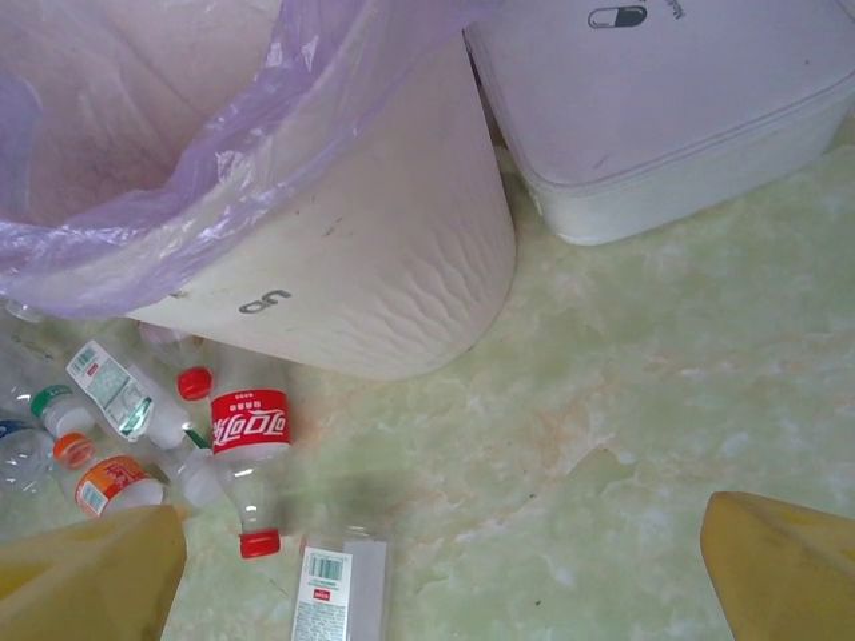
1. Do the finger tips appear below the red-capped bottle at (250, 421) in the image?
Yes.
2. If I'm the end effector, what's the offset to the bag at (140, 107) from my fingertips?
193 millimetres left, 58 millimetres up and 297 millimetres forward to get there.
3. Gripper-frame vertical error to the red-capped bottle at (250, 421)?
The up/down offset of the red-capped bottle at (250, 421) from the tool axis, in the gripper frame, is 175 millimetres down.
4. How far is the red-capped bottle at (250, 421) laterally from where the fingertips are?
My estimate is 147 millimetres left.
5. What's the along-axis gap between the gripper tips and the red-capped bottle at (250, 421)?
About 275 millimetres.
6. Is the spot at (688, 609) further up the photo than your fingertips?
No.
